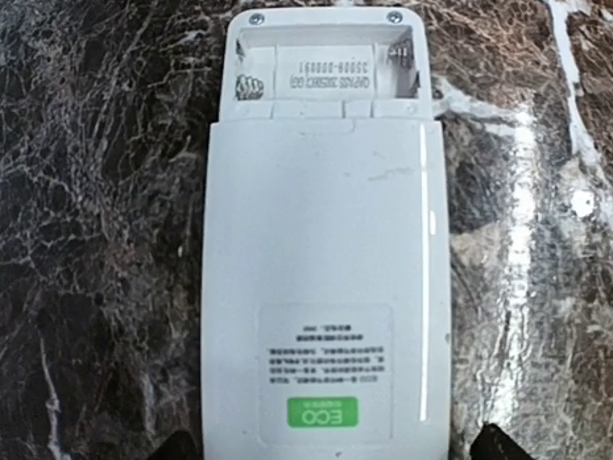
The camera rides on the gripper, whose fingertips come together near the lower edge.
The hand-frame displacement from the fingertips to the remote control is 0.3 cm left, 3.6 cm up and 1.8 cm forward.
